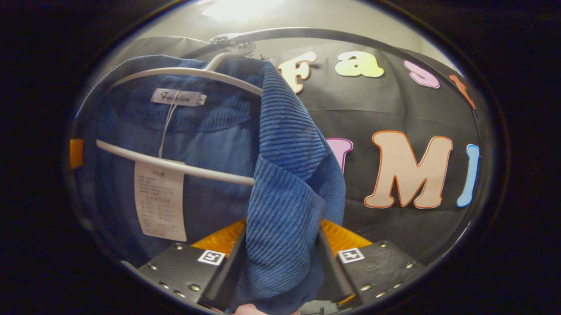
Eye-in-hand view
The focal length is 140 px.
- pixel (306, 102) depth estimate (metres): 0.591
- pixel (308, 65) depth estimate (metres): 0.593
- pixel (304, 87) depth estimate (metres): 0.603
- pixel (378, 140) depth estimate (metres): 0.373
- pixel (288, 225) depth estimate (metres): 0.088
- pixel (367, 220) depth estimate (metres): 0.394
